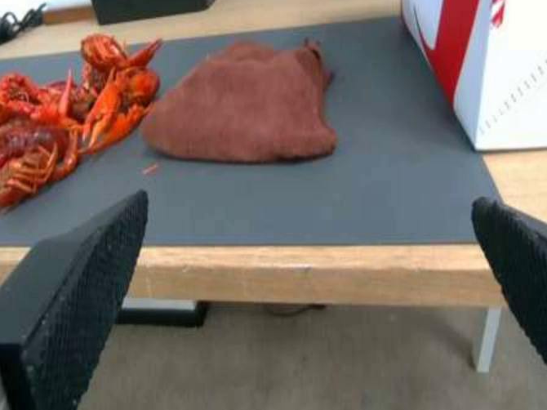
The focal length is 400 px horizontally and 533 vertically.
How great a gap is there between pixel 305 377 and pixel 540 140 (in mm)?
893

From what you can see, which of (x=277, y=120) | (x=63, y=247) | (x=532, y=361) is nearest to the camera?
(x=63, y=247)

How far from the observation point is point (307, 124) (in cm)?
30.9

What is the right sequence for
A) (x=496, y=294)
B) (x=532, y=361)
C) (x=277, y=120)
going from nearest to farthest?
(x=496, y=294), (x=277, y=120), (x=532, y=361)

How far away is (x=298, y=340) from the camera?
1.155 metres

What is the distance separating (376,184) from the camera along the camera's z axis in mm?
271

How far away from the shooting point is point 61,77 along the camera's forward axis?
556 mm

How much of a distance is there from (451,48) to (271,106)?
147 millimetres

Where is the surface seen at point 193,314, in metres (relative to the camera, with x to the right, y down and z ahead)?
(-0.246, 0.251, 1.236)

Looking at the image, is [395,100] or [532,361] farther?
[532,361]

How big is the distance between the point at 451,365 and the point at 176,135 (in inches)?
37.94

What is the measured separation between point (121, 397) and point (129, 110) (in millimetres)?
923

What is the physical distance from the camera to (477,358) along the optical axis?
3.369ft

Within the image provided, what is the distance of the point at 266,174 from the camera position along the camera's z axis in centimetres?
30.0

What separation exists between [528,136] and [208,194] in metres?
0.225

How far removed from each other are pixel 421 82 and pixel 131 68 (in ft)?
0.953

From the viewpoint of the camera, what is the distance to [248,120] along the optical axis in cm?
32.8

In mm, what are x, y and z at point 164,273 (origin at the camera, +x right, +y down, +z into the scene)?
(-67, 32, 249)

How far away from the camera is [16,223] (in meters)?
0.296

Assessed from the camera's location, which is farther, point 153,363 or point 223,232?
point 153,363

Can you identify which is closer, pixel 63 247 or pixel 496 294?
pixel 63 247

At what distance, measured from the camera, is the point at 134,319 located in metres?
1.299

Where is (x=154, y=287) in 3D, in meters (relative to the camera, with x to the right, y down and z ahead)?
(-0.075, 0.039, 0.254)
